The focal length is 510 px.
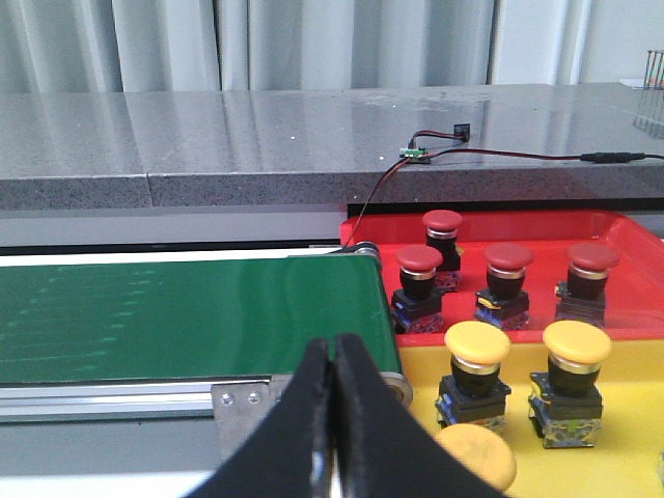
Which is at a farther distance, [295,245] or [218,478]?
[295,245]

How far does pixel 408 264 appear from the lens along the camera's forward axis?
0.403 metres

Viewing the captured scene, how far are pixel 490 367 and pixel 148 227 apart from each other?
0.450m

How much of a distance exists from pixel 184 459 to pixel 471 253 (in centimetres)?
38.0

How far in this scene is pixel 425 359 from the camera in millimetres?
382

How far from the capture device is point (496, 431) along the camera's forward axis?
0.326m

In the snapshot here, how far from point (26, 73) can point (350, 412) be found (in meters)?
1.484

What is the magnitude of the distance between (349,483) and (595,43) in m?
1.310

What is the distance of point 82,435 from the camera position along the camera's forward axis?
0.312m

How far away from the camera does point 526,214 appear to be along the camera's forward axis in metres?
0.596

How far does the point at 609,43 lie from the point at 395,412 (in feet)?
4.301

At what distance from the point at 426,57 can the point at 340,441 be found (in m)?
1.241

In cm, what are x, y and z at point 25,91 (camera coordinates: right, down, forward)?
(-76.4, -36.6, 130.0)

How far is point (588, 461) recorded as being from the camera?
0.318 metres

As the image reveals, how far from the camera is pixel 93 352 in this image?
0.320 meters

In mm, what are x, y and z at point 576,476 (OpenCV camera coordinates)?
(148, 143, 308)

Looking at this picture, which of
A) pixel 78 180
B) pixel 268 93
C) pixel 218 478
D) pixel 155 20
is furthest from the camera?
pixel 155 20

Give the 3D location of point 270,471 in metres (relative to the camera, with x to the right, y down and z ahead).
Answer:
(-0.007, 0.030, 0.066)

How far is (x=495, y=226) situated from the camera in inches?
23.73

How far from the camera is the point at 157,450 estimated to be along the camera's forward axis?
1.059 ft

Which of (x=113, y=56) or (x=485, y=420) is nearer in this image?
(x=485, y=420)

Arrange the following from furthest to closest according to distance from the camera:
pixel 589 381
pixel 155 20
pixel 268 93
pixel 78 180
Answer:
pixel 155 20, pixel 268 93, pixel 78 180, pixel 589 381

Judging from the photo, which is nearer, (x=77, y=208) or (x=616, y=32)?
(x=77, y=208)
